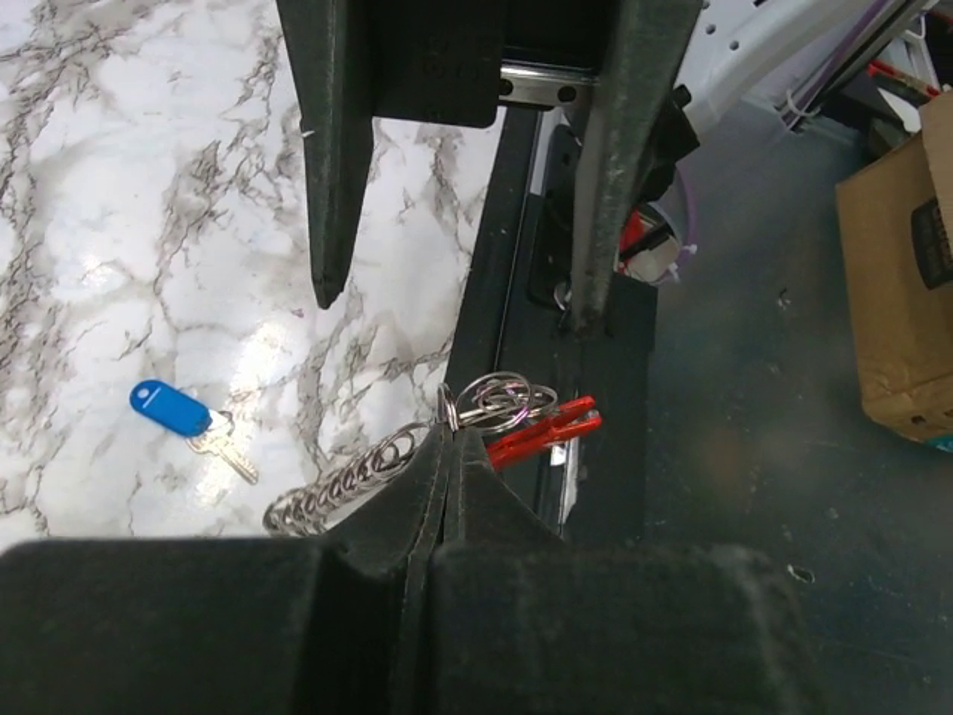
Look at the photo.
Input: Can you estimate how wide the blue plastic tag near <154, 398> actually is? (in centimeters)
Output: 2.1 centimeters
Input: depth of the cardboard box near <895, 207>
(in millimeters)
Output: 539 millimeters
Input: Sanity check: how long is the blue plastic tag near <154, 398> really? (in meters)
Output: 0.049 meters
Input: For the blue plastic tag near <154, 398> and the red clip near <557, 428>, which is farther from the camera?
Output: The blue plastic tag
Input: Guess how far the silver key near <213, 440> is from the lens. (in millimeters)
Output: 347 millimeters
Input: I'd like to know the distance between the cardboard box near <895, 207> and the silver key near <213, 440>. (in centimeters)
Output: 61.1 centimeters
